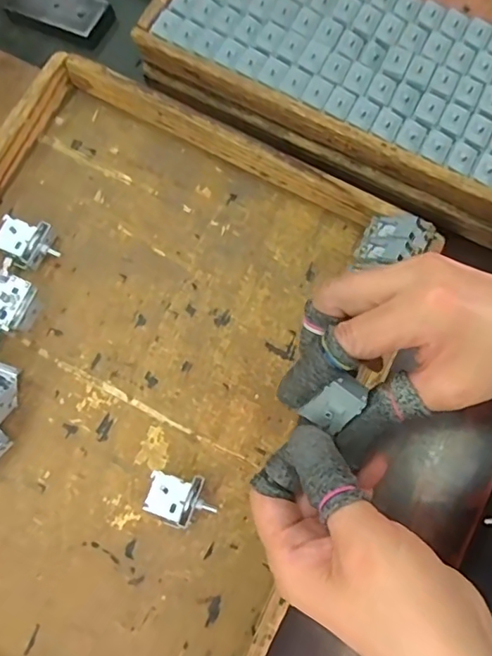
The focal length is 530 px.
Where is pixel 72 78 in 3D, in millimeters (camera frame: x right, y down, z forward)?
(-163, -235, 502)

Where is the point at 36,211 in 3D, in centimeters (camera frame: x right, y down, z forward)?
(-18.9, -10.5, 48.3)

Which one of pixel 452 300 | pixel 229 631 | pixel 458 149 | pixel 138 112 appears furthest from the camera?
pixel 138 112

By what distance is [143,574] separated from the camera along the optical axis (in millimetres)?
416

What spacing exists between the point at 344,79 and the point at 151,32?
0.190m

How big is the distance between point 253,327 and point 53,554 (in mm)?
242

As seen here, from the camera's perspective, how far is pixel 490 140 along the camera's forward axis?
1.485ft

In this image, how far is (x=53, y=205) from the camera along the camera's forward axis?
0.487m

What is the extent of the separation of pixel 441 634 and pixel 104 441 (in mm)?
305

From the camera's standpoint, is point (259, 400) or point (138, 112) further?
point (138, 112)

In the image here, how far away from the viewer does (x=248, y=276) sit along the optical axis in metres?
0.478

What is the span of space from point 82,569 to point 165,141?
1.245 feet

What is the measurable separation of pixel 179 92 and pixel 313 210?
19.1cm

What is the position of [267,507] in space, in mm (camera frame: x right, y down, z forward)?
(11, 91, 265)

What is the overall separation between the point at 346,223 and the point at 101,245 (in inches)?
8.92

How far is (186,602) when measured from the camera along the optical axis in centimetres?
41.2

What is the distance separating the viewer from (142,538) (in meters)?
0.422

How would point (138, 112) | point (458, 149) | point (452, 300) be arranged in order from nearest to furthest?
point (452, 300) < point (458, 149) < point (138, 112)

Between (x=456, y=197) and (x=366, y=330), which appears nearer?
(x=366, y=330)

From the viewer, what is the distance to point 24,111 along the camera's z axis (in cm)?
47.8

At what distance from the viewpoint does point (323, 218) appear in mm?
495

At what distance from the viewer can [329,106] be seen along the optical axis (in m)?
0.472
